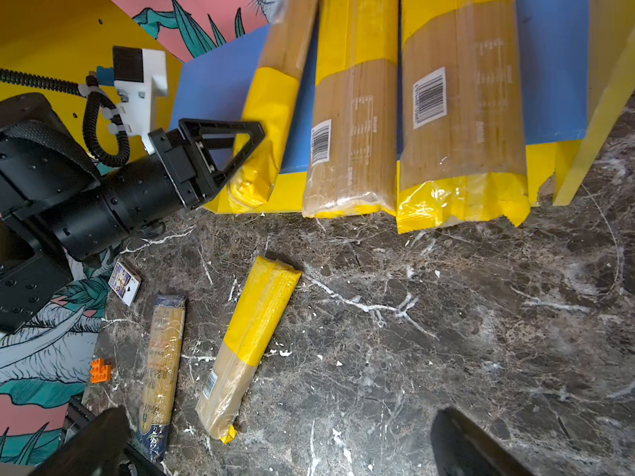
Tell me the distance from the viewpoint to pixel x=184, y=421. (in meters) Its depth is about 0.501 m.
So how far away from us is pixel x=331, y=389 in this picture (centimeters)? The camera is 40.4 cm from pixel x=331, y=389.
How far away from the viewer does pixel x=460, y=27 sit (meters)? I'd estimate 0.251 m.
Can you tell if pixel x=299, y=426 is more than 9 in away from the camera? Yes
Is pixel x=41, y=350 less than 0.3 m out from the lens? No
